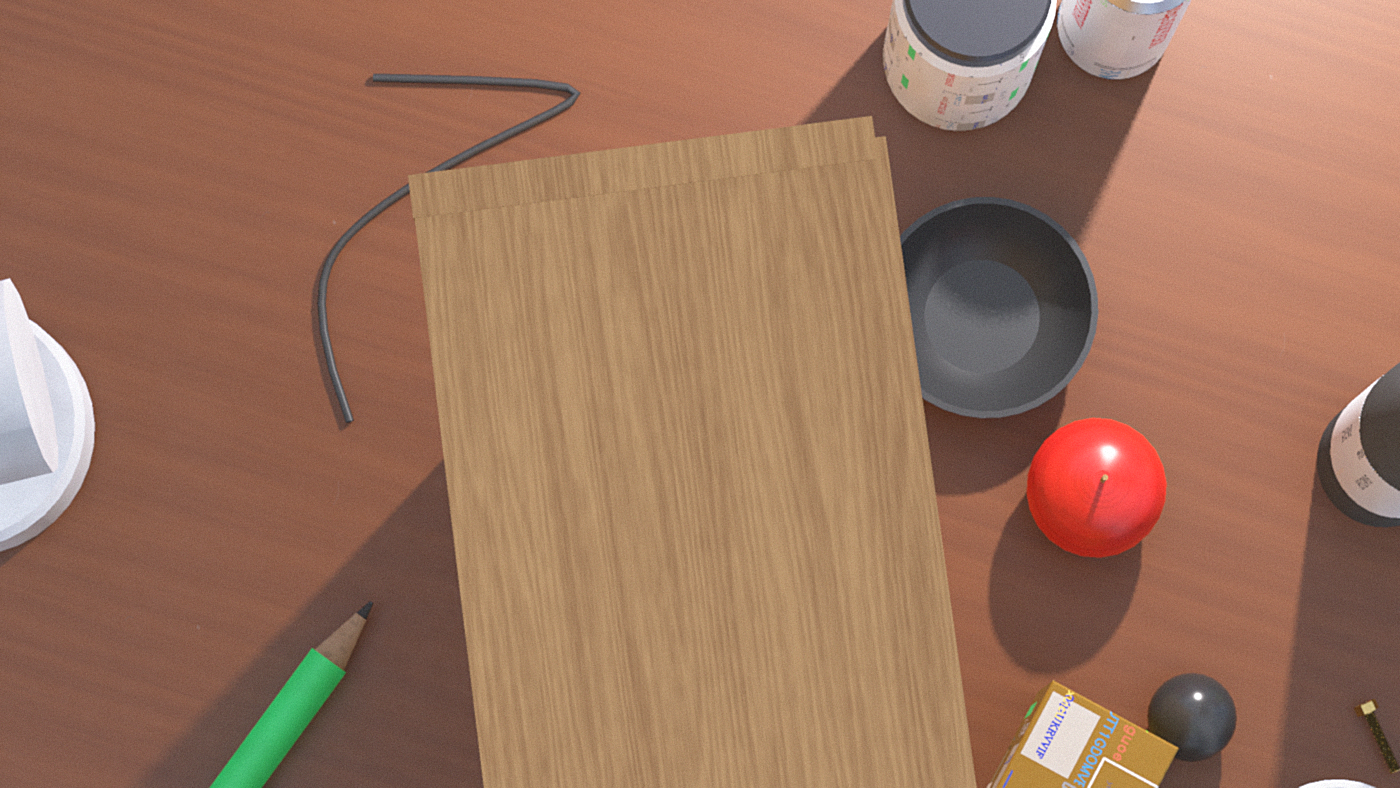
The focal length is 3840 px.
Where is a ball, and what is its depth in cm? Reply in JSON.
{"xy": [1193, 716], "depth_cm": 170.2}
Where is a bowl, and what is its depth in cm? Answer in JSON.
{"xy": [996, 306], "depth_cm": 176.4}
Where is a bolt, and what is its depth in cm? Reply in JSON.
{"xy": [1377, 732], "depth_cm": 173.3}
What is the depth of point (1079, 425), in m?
1.72
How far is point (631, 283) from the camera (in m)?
1.24
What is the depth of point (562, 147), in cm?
177.9
